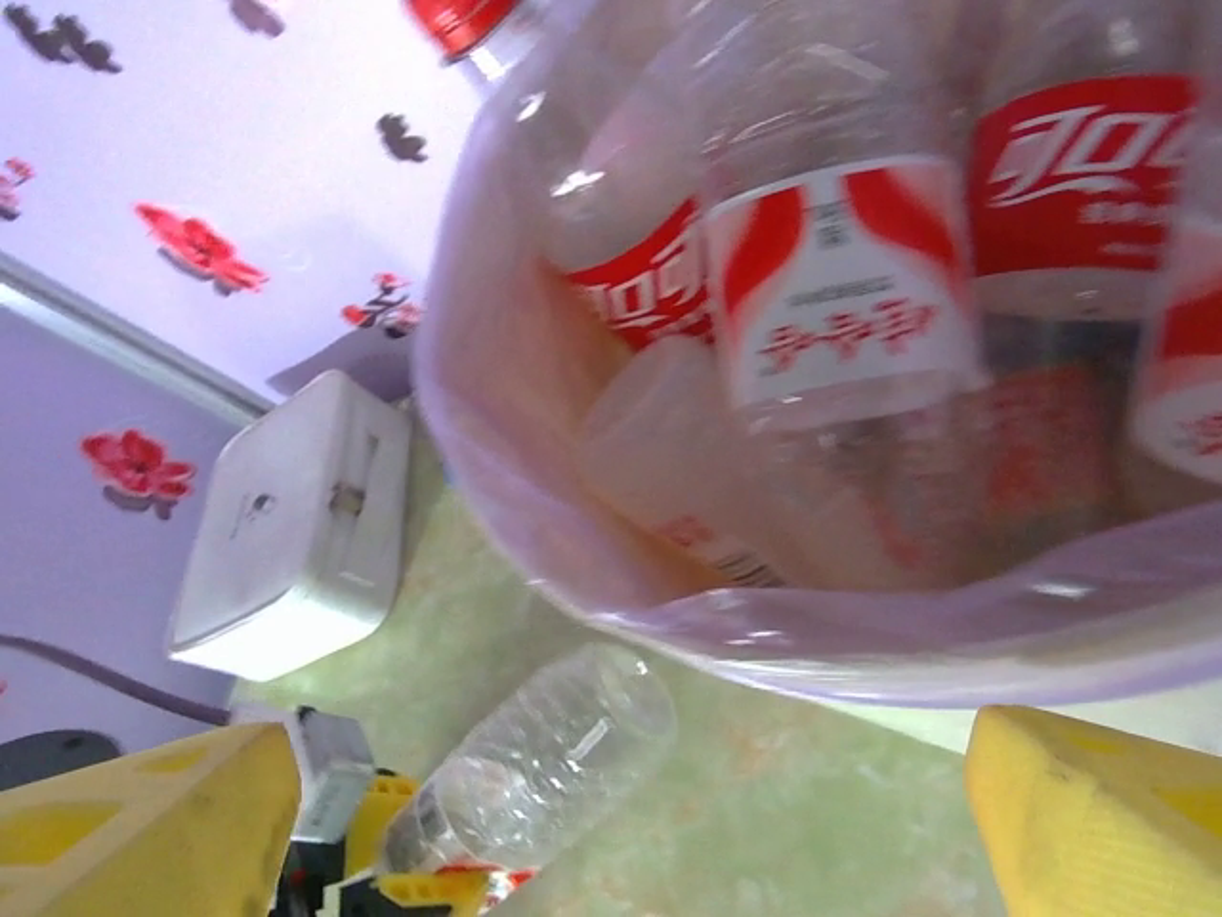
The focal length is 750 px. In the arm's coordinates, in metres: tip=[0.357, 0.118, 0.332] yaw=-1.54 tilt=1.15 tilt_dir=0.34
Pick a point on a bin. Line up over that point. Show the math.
Bin: pixel (802, 640)
Going straight down, the gripper lands at: (1076, 909)
Offset right in the picture ≈ 0.019 m, ignoring height (the point only appears left of the landing spot because of the viewpoint)
Offset up in the picture ≈ 0.016 m
Picture right, in the arm's axes = (cos(yaw), sin(yaw)) = (cos(-1.54), sin(-1.54)) = (0.031, -1.000)
Picture up, in the arm's axes = (-sin(yaw), cos(yaw)) = (1.000, 0.031)
Move = offset right * picture right + offset up * picture up = 0.019 * (0.031, -1.000) + 0.016 * (1.000, 0.031) = (0.017, -0.019) m
New position = tip + move = (0.357, 0.118) + (0.017, -0.019) = (0.374, 0.099) m
Distance to move = sqrt(0.017^2 + (-0.019)^2) = 0.025 m
Lined up to begin with (within 0.02 m)? 0.025 >= 0.02, so no
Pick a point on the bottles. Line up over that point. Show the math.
Bottles: pixel (841, 287)
Going straight down, the gripper lands at: (1076, 909)
Offset right in the picture ≈ 0.032 m, ignoring height (the point only appears left of the landing spot because of the viewpoint)
Offset up in the picture ≈ 0.098 m
Picture right, in the arm's axes = (cos(yaw), sin(yaw)) = (cos(-1.54), sin(-1.54)) = (0.031, -1.000)
Picture up, in the arm's axes = (-sin(yaw), cos(yaw)) = (1.000, 0.031)
Move = offset right * picture right + offset up * picture up = 0.032 * (0.031, -1.000) + 0.098 * (1.000, 0.031) = (0.099, -0.029) m
New position = tip + move = (0.357, 0.118) + (0.099, -0.029) = (0.456, 0.089) m
Distance to move = sqrt(0.099^2 + (-0.029)^2) = 0.103 m
Lined up to begin with (within 0.02 m)? 0.103 >= 0.02, so no
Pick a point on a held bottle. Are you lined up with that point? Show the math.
Held bottle: pixel (545, 755)
Going straight down, the gripper lands at: (1076, 909)
Offset right in the picture ≈ -0.185 m
Offset up in the picture ≈ 0.067 m
Picture right, in the arm's axes = (cos(yaw), sin(yaw)) = (cos(-1.54), sin(-1.54)) = (0.031, -1.000)
Picture up, in the arm's axes = (-sin(yaw), cos(yaw)) = (1.000, 0.031)
Move = offset right * picture right + offset up * picture up = -0.185 * (0.031, -1.000) + 0.067 * (1.000, 0.031) = (0.061, 0.187) m
New position = tip + move = (0.357, 0.118) + (0.061, 0.187) = (0.418, 0.305) m
Distance to move = sqrt(0.061^2 + 0.187^2) = 0.197 m
Lined up (within 0.02 m)? 0.197 >= 0.02, so no
